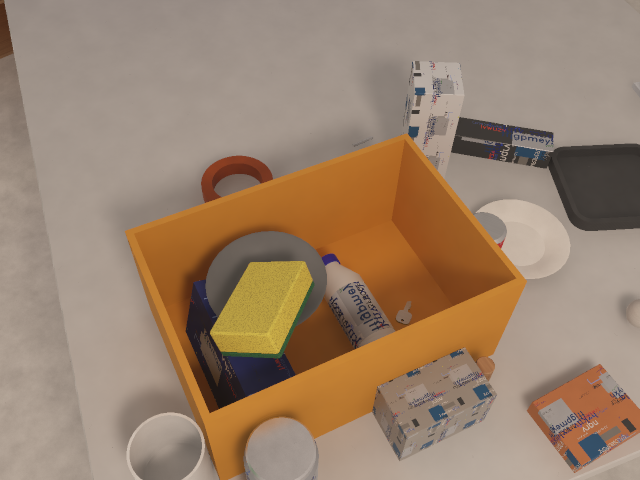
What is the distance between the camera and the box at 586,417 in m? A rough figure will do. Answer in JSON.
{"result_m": 0.82}
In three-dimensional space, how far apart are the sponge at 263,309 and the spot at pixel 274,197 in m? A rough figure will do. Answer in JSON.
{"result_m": 0.19}
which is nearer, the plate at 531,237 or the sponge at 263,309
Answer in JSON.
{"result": "sponge"}
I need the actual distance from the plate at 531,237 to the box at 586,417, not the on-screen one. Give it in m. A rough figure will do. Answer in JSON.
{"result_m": 0.29}
